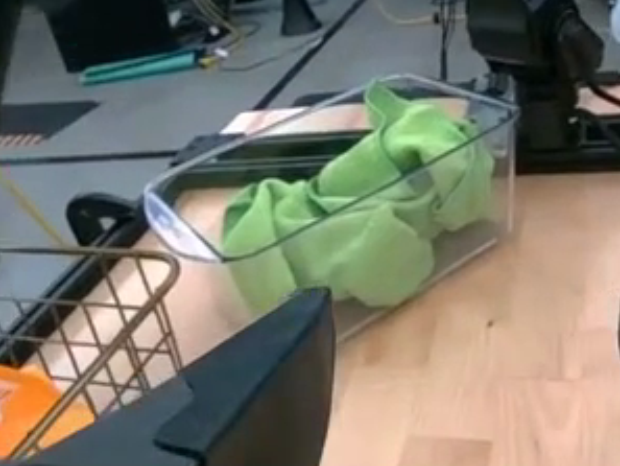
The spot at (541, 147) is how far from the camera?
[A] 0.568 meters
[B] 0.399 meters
[A] 0.568 meters

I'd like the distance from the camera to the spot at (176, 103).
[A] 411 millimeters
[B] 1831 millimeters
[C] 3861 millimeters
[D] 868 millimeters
[C] 3861 millimeters

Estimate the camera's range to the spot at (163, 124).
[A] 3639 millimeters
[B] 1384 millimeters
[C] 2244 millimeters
[A] 3639 millimeters

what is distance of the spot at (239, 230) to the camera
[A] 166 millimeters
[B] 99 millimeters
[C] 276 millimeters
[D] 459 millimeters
[D] 459 millimeters

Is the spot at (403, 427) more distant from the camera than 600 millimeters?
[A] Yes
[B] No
[B] No

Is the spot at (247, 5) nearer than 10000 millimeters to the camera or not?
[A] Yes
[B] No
[A] Yes

